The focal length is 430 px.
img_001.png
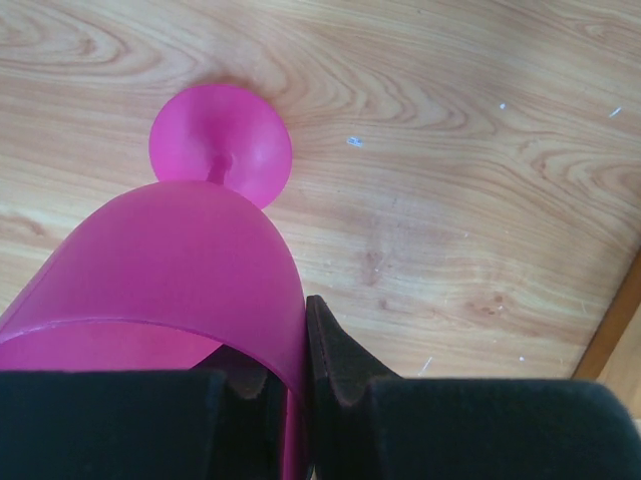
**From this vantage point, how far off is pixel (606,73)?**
237 millimeters

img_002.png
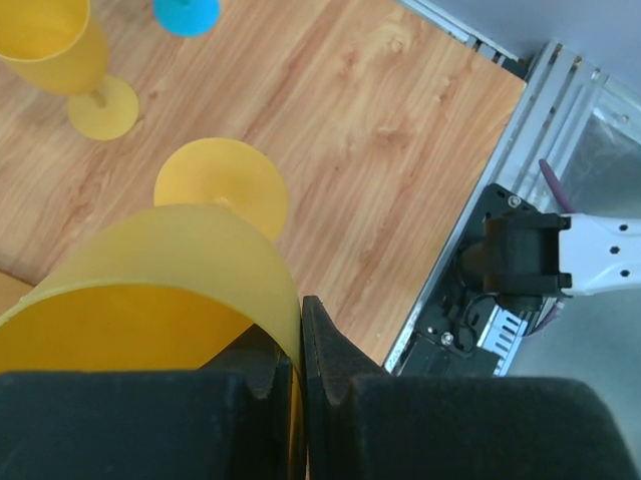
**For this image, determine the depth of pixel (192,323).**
141 millimeters

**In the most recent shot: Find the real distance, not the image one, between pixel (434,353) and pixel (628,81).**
433 millimeters

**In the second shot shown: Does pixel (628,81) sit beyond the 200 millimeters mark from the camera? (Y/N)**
Y

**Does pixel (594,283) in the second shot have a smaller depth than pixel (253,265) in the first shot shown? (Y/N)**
N

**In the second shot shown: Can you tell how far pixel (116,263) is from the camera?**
84 millimeters

